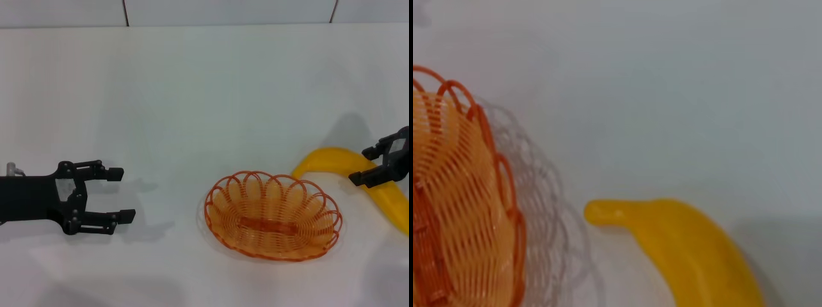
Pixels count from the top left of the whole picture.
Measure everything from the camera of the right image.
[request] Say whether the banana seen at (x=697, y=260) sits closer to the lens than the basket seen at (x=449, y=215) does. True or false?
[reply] True
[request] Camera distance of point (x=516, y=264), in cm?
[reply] The range from the camera to point (x=516, y=264) is 21.3 centimetres.
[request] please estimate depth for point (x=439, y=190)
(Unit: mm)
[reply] Seen from the camera, point (x=439, y=190) lies at a depth of 266 millimetres.
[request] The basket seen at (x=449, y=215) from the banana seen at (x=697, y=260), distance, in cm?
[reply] In the real scene, the basket seen at (x=449, y=215) and the banana seen at (x=697, y=260) are separated by 14.3 centimetres, point to point.
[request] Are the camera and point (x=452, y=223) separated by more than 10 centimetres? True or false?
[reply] True
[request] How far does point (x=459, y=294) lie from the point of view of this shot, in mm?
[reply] Point (x=459, y=294) is at a depth of 231 millimetres.
